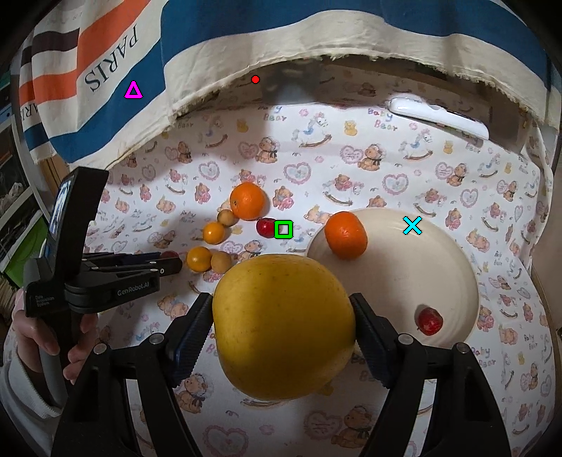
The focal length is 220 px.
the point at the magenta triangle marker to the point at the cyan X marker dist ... 39.7 centimetres.
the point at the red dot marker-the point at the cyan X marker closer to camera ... The point at the cyan X marker.
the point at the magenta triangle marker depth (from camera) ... 17.5 centimetres.
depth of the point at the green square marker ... 27.9 centimetres.
